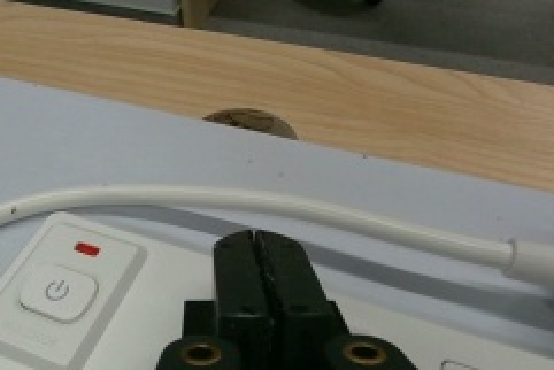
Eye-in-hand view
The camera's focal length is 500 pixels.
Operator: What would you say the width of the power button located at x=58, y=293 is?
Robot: 1.2 centimetres
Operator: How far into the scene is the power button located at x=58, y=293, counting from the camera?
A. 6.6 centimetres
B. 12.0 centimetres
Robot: B. 12.0 centimetres
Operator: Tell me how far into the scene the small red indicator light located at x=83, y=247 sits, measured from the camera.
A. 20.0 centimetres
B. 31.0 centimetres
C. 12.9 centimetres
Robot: C. 12.9 centimetres
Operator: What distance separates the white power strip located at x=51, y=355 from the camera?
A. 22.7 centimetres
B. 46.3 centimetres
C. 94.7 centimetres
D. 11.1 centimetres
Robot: D. 11.1 centimetres
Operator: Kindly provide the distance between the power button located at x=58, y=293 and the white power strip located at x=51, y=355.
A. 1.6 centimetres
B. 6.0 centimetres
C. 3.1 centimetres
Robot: A. 1.6 centimetres
